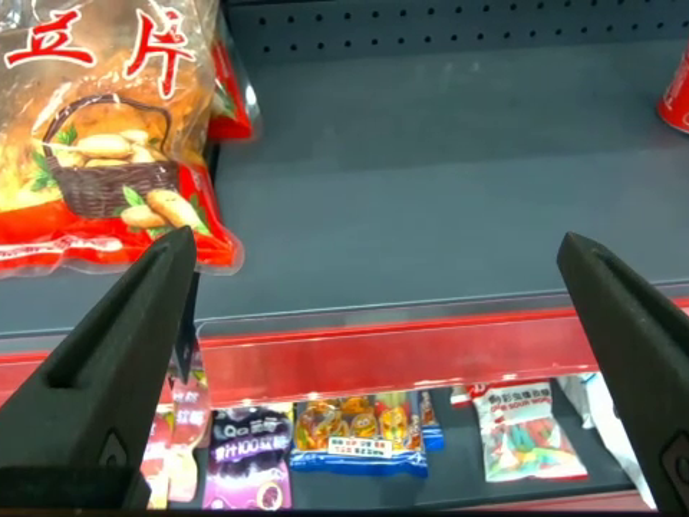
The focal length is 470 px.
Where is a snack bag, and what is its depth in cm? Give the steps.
Location: (356, 431)
Edge pixels: (296, 434), (421, 434)
Apparent span = 421 - 296 = 125 px
Physical span ≈ 14.6 cm
Depth = focal length · physical span / apparent span = 470 · 14.6 / 125 = 54.9 cm
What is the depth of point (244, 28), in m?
0.400
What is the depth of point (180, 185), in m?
0.246
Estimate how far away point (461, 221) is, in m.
0.278
